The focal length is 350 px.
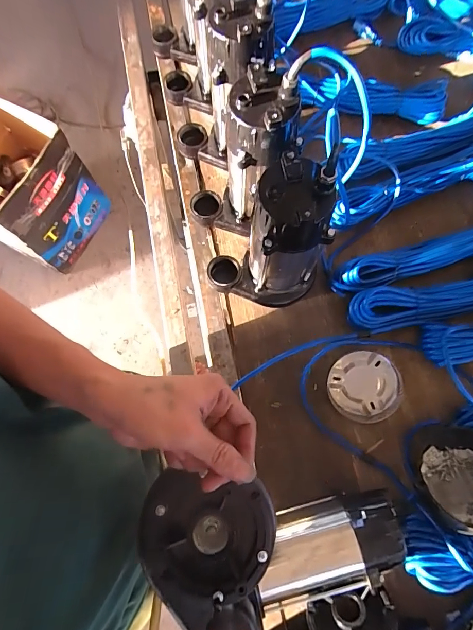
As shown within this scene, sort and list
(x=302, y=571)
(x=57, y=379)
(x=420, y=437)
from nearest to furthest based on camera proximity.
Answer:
1. (x=57, y=379)
2. (x=302, y=571)
3. (x=420, y=437)

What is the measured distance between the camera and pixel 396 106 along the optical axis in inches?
27.29

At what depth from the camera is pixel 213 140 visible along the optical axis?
63.8 cm

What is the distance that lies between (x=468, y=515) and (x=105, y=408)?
1.669 ft

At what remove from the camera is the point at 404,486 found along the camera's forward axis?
0.538 m

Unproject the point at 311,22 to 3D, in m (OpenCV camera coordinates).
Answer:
(0.170, -0.667, 0.790)

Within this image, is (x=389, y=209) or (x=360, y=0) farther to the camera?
(x=360, y=0)

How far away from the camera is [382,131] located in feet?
2.416

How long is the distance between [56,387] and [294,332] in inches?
15.96

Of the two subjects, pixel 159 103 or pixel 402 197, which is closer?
pixel 402 197

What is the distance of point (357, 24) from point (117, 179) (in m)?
1.186

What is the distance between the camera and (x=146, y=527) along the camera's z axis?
1.021 ft

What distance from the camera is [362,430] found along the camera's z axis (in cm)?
57.5

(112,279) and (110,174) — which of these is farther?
(110,174)

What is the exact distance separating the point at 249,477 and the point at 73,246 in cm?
140.9

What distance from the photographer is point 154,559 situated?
0.304m

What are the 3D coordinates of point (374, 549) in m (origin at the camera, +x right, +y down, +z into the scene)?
(0.173, 0.294, 0.453)

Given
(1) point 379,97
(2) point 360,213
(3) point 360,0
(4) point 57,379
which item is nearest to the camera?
(4) point 57,379

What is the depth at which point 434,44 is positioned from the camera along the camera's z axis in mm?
746

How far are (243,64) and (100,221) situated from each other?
4.151 ft

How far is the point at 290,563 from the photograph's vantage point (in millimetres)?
453

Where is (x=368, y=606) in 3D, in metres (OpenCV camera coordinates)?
(0.167, 0.369, 0.460)

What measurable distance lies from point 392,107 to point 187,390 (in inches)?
28.07
